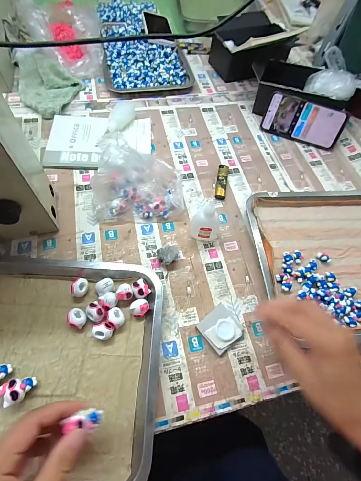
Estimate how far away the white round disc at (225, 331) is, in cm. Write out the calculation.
Edge pixels: (225, 318), (225, 341)
True size ≈ 3.2 cm
Size in the image = 341 - 318 = 23 px
Focal length ≈ 250 px
Distance = focal length × true size / size in the image = 250 × 3.2 / 23 = 34.8 cm
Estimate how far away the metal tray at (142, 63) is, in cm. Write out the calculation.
Edge pixels: (103, 71), (188, 64)
True size ≈ 22.1 cm
Size in the image = √((188 - 103)² + (71 - 64)²) = 85 px
Distance = focal length × true size / size in the image = 250 × 22.1 / 85 = 65.0 cm
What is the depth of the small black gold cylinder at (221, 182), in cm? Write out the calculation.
Edge pixels: (224, 164), (219, 200)
True size ≈ 6.9 cm
Size in the image = √((224 - 219)² + (200 - 164)²) = 36 px
Distance = focal length × true size / size in the image = 250 × 6.9 / 36 = 47.9 cm
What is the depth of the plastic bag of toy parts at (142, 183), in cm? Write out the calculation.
Edge pixels: (90, 183), (181, 183)
True size ≈ 15.1 cm
Size in the image = 181 - 90 = 91 px
Distance = focal length × true size / size in the image = 250 × 15.1 / 91 = 41.5 cm
